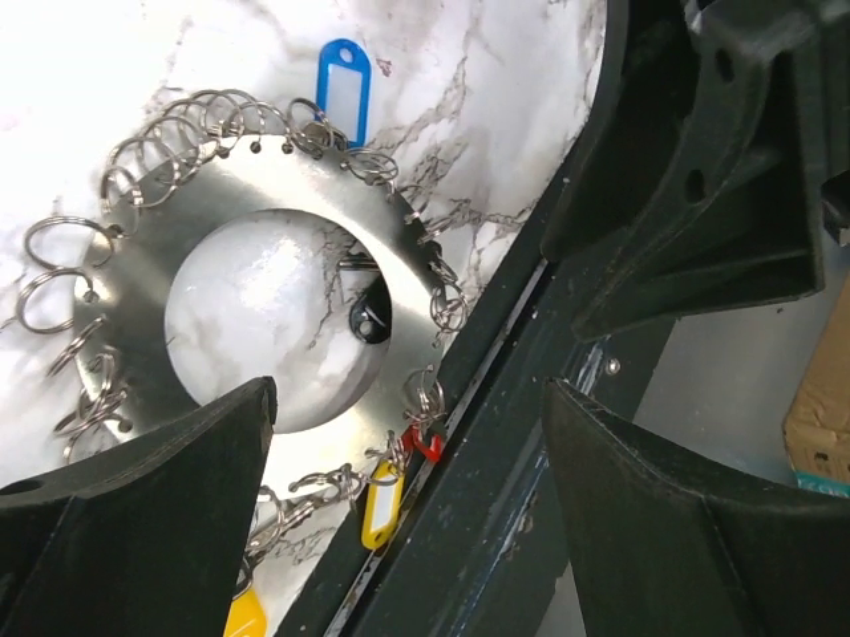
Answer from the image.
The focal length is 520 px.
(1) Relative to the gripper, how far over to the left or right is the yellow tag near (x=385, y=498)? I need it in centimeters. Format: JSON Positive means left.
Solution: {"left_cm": 1.4}
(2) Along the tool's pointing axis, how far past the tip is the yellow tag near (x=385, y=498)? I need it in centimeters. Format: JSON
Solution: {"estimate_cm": 1.5}
